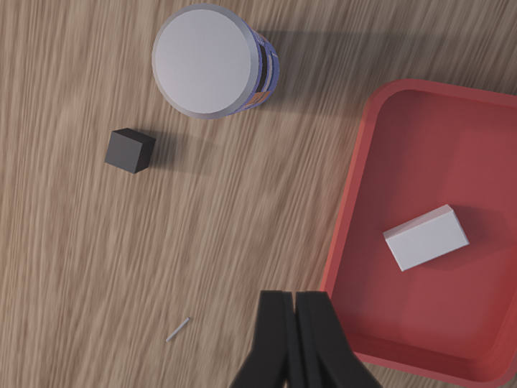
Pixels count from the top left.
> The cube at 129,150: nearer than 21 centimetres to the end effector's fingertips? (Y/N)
N.
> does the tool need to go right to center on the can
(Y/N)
N.
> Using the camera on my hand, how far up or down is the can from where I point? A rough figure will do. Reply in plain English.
Offset is 6 centimetres up.
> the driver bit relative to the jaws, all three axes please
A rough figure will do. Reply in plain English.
The fingertips need to go 10 centimetres to the left, 22 centimetres down and 26 centimetres forward.
